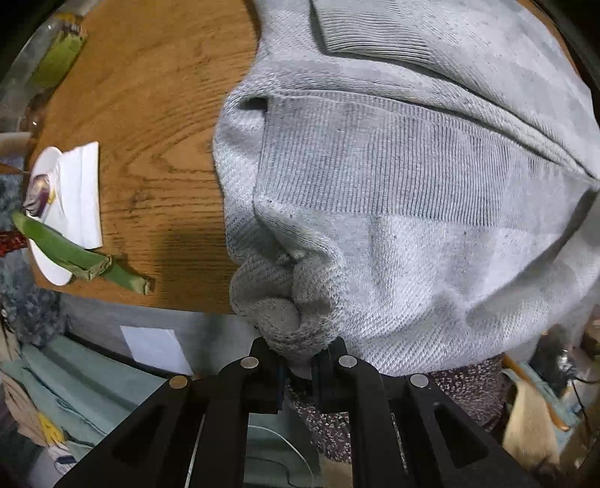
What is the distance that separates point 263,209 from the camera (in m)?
0.124

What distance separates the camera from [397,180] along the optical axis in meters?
0.122

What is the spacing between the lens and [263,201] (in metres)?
0.126

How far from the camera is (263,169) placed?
0.414ft

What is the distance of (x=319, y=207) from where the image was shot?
0.127m

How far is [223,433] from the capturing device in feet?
0.145

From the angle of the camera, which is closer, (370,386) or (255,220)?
(370,386)

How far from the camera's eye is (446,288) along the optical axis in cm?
13.3

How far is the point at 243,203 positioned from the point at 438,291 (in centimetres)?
13.6

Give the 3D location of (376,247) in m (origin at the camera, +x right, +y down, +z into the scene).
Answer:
(0.045, -0.003, 0.129)

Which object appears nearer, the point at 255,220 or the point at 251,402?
the point at 251,402

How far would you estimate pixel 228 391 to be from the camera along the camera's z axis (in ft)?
0.199

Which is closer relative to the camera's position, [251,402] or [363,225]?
[251,402]

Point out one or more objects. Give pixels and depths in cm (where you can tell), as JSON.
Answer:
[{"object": "white plate", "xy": [50, 263]}, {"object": "wooden table", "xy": [150, 113]}, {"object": "green stalk", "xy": [78, 259]}, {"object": "folded white paper", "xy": [80, 195]}, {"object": "grey knitted sweater", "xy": [393, 195], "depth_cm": 12.4}]

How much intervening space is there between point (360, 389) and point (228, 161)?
131 mm

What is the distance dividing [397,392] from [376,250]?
3.25 inches

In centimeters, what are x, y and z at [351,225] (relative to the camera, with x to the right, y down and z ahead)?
(3.0, -1.6, 12.9)

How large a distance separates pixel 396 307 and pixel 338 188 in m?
0.078
